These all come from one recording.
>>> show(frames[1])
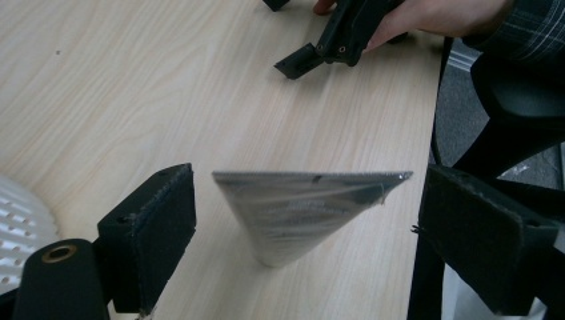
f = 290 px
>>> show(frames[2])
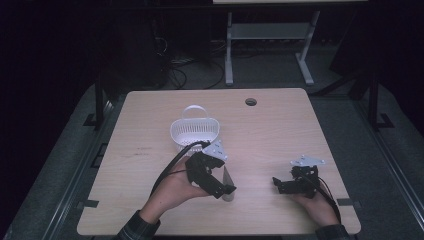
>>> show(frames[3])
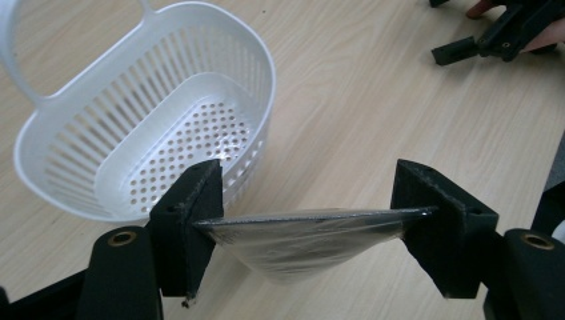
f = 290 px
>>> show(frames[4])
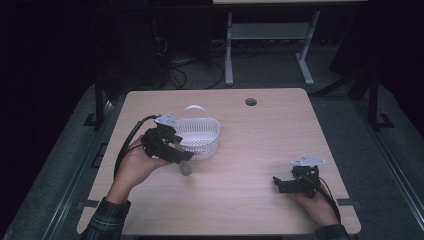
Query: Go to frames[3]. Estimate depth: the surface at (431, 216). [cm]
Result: ~7.9cm.
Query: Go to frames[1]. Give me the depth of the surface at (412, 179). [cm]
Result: ~25.6cm.
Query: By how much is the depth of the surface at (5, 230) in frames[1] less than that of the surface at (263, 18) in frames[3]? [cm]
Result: 19.5cm.
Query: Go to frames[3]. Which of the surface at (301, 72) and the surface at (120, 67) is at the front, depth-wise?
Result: The surface at (120, 67).
